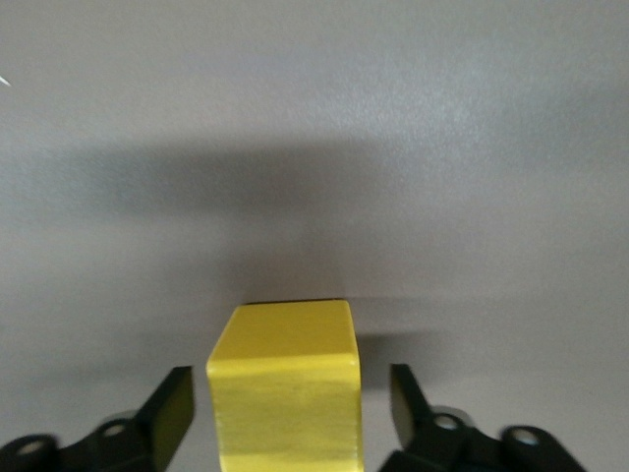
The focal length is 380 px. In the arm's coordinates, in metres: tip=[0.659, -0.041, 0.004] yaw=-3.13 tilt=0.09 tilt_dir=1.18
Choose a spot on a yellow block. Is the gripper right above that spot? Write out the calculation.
Yellow block: pixel (286, 394)
Going straight down, the gripper lands at: (291, 376)
Error right in the image ~ 0.002 m
Error up in the image ~ 0.017 m, ignoring height (the point only appears below the landing spot because of the viewpoint)
Image right, in the arm's axes = (cos(yaw), sin(yaw)) = (cos(-3.13), sin(-3.13)) = (-1.000, -0.012)
Image up, in the arm's axes = (-sin(yaw), cos(yaw)) = (0.012, -1.000)
Move = error right * image right + error up * image up = 0.002 * (-1.000, -0.012) + 0.017 * (0.012, -1.000) = (-0.002, -0.017) m
Target = tip + move = (0.659, -0.041) + (-0.002, -0.017) = (0.657, -0.058) m
Length of the move = sqrt((-0.002)**2 + (-0.017)**2) = 0.017 m
Lined up (within 0.02 m)? 0.017 < 0.02, so yes
